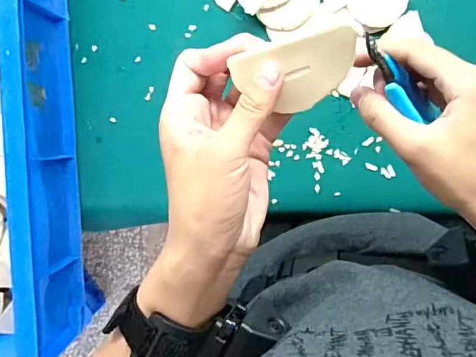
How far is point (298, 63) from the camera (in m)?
0.236
